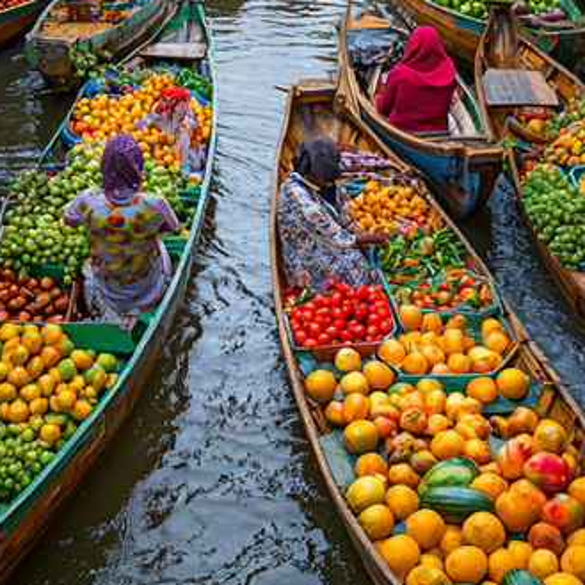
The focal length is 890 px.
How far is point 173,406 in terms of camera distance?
21.3 ft

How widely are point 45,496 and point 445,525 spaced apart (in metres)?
2.07

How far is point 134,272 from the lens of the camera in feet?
19.6

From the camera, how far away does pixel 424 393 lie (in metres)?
5.28

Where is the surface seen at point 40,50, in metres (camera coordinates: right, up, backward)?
(-2.90, 2.78, -9.90)

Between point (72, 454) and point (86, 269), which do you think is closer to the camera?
point (72, 454)

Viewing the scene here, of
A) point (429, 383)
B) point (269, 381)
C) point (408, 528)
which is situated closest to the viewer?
point (408, 528)

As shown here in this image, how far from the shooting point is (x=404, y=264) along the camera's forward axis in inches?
260

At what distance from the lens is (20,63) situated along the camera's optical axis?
1158 centimetres

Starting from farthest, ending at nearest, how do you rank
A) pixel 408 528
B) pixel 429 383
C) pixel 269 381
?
pixel 269 381, pixel 429 383, pixel 408 528

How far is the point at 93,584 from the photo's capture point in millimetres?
5165

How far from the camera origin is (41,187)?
7158 millimetres

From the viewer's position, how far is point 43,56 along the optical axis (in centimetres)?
993

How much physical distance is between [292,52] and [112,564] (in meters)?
8.95

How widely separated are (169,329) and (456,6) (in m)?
6.35

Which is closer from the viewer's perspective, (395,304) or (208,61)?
(395,304)

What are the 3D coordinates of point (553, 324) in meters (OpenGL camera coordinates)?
(2.00, -0.23, -7.15)

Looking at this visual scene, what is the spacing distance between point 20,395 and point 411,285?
2.78 m

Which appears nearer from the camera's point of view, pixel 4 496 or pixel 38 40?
pixel 4 496

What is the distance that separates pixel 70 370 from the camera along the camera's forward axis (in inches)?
209

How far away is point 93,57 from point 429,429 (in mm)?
6932

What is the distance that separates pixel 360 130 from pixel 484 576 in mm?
4888

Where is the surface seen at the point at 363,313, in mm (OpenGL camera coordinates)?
(456, -131, -5946)
